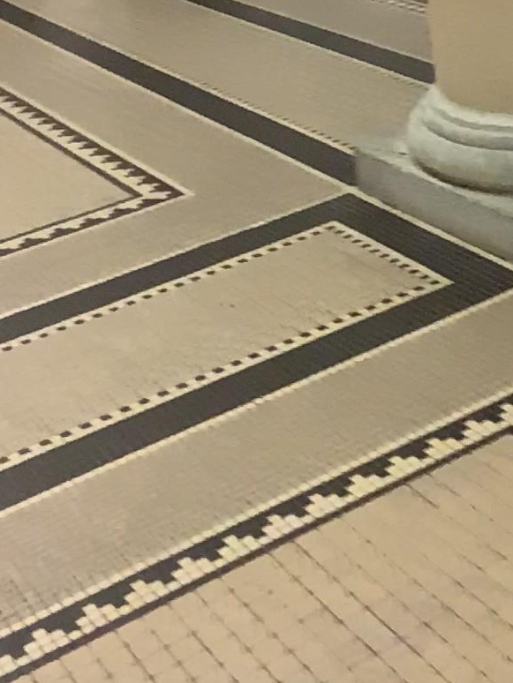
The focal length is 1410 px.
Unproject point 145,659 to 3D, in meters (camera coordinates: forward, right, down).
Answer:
(2.06, -0.15, 0.45)

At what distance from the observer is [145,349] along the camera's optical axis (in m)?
2.90

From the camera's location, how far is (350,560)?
219 cm

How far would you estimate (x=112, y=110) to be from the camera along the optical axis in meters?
4.31

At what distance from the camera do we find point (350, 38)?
15.1ft

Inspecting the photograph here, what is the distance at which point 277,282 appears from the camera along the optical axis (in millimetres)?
3077

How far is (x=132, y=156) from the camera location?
392 cm

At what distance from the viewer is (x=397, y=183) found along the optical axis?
3.43m

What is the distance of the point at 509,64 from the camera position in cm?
298

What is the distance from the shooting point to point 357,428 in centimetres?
251
